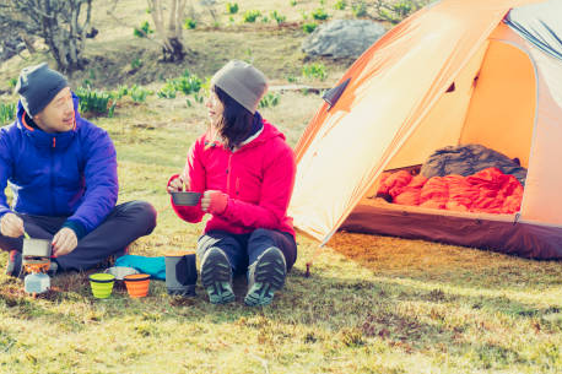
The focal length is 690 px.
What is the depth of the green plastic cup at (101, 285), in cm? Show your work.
Edges: (88, 281), (115, 281)
True size ≈ 12.0 cm
Apparent size = 115 - 88 = 27 px
Distance = focal length · true size / apparent size = 690 · 12.0 / 27 = 306.7 cm
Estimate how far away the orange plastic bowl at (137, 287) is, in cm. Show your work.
Edges: (123, 282), (150, 282)
True size ≈ 12.4 cm
Apparent size = 150 - 123 = 27 px
Distance = focal length · true size / apparent size = 690 · 12.4 / 27 = 316.9 cm
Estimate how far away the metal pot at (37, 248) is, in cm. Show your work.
Edges: (22, 246), (52, 249)
True size ≈ 12.8 cm
Apparent size = √((52 - 22)² + (249 - 246)²) = 30 px
Distance = focal length · true size / apparent size = 690 · 12.8 / 30 = 294.4 cm
